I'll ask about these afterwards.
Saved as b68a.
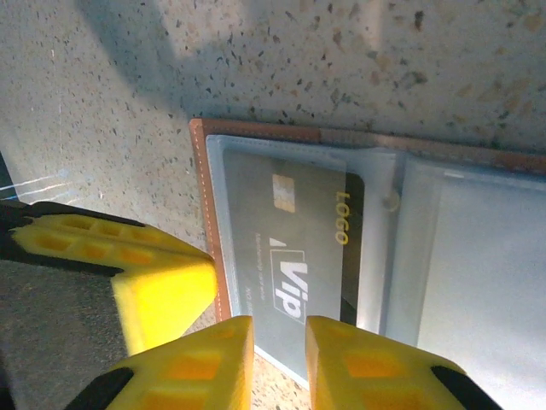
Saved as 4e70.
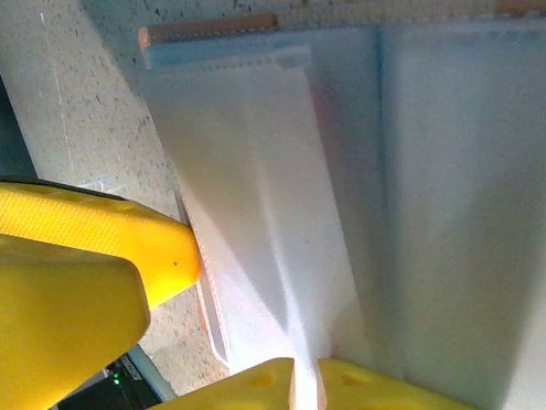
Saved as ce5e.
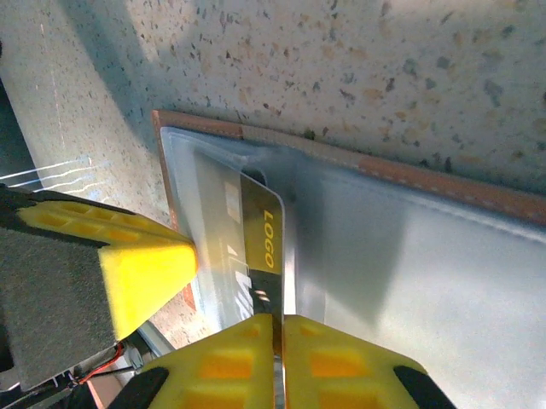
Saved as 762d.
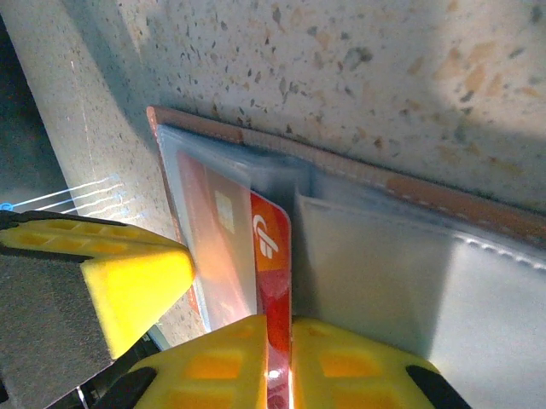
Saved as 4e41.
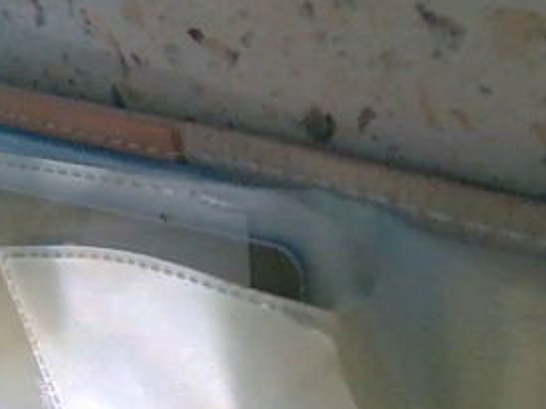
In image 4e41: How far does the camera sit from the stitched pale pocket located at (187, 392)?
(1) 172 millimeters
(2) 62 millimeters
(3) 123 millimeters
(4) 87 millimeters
4
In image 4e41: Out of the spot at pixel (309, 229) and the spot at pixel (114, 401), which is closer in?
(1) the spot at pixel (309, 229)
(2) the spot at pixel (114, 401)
1
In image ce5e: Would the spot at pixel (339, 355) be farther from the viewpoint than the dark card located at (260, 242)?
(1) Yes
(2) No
2
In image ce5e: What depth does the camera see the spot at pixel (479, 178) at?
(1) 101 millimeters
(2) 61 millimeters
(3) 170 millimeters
2
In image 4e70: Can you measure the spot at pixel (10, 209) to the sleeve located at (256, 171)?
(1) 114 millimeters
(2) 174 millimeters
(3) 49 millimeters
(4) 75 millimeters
4
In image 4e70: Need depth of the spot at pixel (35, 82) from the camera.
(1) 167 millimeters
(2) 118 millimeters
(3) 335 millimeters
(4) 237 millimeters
3
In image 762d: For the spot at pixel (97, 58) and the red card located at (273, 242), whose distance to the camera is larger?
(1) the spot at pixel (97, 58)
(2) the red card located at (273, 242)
1
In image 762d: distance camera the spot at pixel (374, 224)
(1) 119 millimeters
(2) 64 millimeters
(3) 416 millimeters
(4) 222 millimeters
2
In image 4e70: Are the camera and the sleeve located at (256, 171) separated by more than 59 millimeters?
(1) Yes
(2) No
1
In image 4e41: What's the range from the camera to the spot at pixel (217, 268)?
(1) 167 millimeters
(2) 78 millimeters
2
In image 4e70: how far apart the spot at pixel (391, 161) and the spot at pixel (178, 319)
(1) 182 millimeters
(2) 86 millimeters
1
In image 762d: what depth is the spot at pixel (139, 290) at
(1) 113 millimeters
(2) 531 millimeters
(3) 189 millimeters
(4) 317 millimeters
1
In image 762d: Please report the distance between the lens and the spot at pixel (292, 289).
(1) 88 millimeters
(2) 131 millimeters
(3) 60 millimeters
1
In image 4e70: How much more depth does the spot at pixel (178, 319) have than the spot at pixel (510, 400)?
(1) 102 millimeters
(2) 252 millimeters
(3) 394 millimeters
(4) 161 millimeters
4
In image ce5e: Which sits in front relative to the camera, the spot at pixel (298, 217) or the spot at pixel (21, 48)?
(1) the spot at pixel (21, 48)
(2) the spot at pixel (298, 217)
2
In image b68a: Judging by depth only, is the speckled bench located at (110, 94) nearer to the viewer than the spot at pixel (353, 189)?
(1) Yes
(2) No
2
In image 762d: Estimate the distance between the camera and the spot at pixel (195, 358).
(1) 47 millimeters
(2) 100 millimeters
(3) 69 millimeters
3
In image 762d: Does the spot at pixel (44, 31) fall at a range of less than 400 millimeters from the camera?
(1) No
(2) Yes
2
